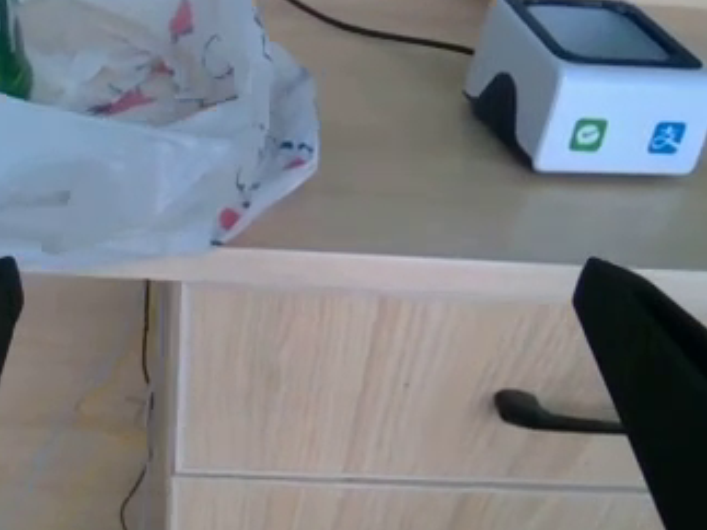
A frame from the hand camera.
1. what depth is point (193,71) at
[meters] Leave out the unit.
0.424
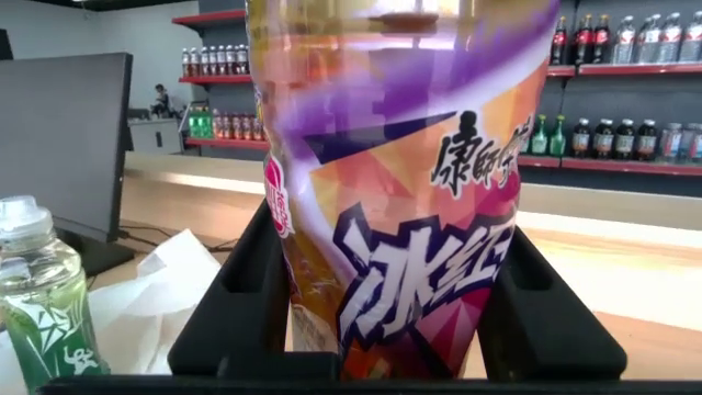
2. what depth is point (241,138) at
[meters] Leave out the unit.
2.214
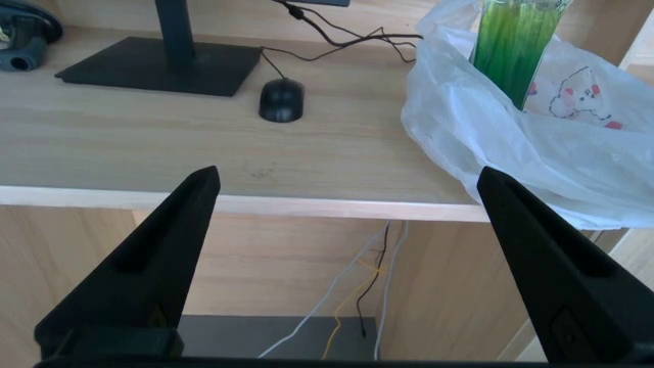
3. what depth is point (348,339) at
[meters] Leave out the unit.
1.093
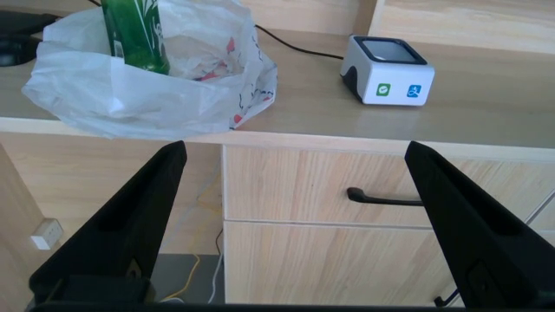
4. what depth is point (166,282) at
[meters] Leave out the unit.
1.072
